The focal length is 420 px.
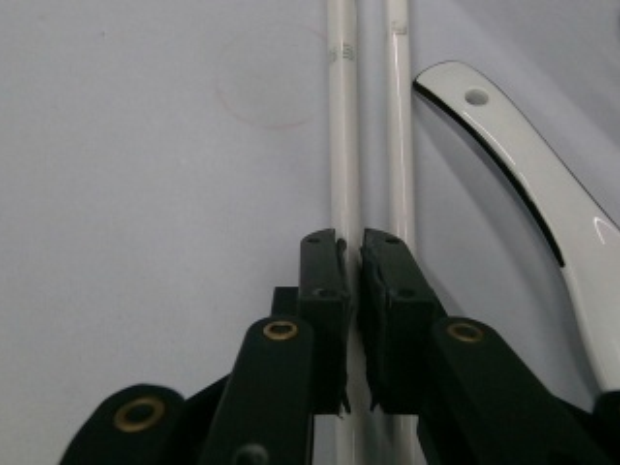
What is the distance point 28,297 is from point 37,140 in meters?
0.047

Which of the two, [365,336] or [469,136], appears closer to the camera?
[365,336]

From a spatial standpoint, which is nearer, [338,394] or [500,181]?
[338,394]

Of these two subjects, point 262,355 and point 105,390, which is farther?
point 105,390

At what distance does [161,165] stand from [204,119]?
0.062ft

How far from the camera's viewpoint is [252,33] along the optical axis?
134 millimetres

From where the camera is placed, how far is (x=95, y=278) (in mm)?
111

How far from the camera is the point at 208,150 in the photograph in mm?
122

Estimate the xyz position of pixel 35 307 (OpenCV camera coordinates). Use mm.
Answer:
(-72, 20, 109)

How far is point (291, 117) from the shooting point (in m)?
0.125

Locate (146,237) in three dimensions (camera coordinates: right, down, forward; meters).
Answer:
(-0.045, 0.001, 0.114)

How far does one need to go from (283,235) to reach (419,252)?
1.43 inches

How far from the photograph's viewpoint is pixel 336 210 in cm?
10.2

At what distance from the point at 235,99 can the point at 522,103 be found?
3.37 inches

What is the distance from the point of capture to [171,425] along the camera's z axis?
53 mm

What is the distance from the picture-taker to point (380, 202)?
0.357ft

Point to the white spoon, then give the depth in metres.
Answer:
(593, 262), 0.096 metres

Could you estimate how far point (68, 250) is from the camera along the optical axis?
0.113m
